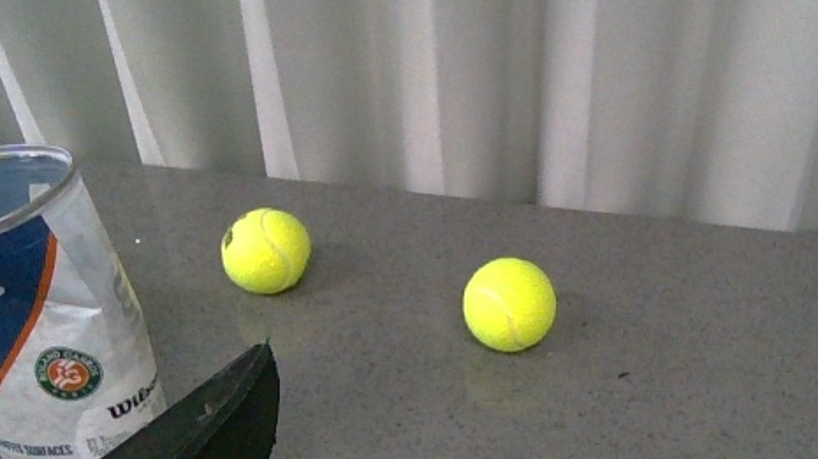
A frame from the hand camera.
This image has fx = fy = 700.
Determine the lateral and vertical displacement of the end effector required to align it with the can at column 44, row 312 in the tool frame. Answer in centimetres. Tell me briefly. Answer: It's 20.0 cm to the left and 11.2 cm down.
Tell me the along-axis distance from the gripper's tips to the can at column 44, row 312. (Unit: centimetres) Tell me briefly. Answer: It's 15.4 cm.
